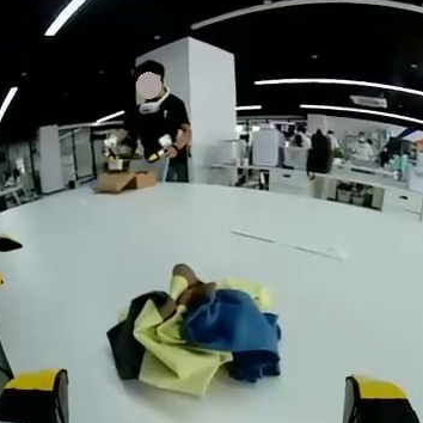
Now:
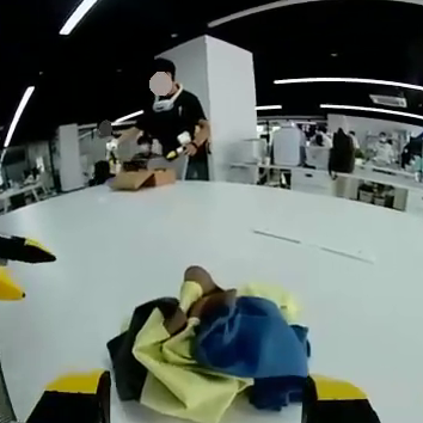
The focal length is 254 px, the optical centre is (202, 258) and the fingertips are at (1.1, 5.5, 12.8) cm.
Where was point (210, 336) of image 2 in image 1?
[195, 319]
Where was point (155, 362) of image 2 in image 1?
[152, 342]
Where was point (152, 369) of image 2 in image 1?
[150, 348]
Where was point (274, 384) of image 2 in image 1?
[248, 358]
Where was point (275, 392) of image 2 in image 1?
[250, 365]
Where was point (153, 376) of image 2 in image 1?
[151, 354]
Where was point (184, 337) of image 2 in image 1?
[174, 322]
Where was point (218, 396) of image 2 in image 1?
[203, 368]
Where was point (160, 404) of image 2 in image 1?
[156, 377]
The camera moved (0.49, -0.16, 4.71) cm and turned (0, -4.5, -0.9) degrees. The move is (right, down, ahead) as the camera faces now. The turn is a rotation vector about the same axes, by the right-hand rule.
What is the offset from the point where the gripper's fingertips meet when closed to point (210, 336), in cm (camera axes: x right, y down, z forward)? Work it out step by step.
In image 1: (195, 319)
Lens distortion: small
Corrected for the turn = (195, 319) rotated by (0, 4.5, 0.9) degrees = (214, 319)
Parallax in y = 319 - 336 = -17 px
Pixels from centre = 319 - 258 = 61 px
Depth = (focal length * move down - pixels from centre * move ahead) / parallax = (254 * (-0.16) - 61 * 4.71) / (-17) = (-40.64 - 287.31) / (-17) = -327.95 / (-17) = 19.3 cm
Right of the camera ≈ 0.6 cm
Down from the camera ≈ 6.1 cm
From the fingertips = (right, down, depth) - fingertips = (0.6, 6.1, 19.3) - (1.1, 5.5, 12.8) = (-0.5, 0.6, 6.5) cm
If I closed now, would that point be between the fingertips? no
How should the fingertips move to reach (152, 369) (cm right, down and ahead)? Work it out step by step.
In image 1: (150, 348)
Lens distortion: too large to triangulate
Depth ≈ 17.1 cm
Right of the camera ≈ -3.7 cm
Down from the camera ≈ 8.2 cm
From the fingertips = (right, down, depth) - fingertips = (-3.7, 8.2, 17.1) - (1.1, 5.5, 12.8) = (-4.8, 2.7, 4.3) cm
If I closed now, would that point be between the fingertips? no
